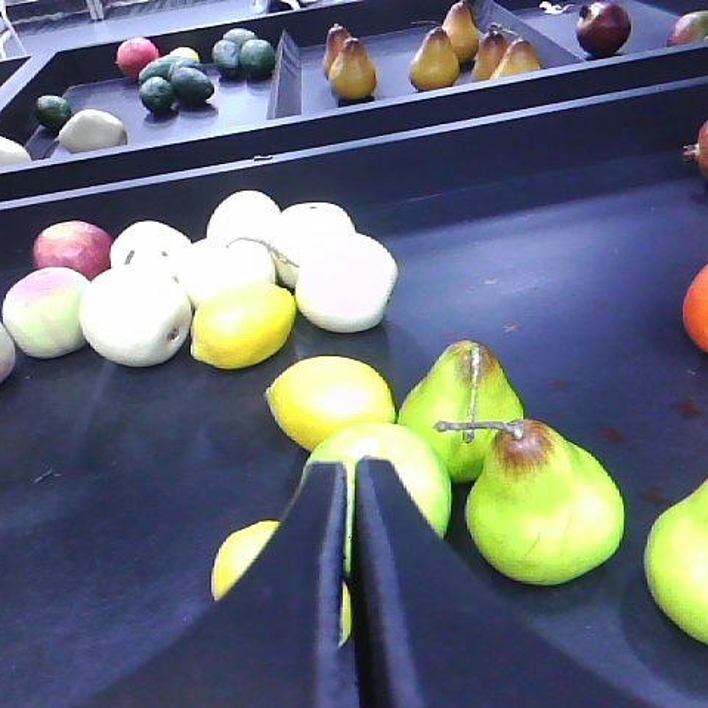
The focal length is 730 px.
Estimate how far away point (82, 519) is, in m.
0.475
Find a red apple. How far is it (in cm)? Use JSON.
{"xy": [135, 52], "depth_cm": 141.1}
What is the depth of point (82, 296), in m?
0.636
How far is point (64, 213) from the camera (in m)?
0.787
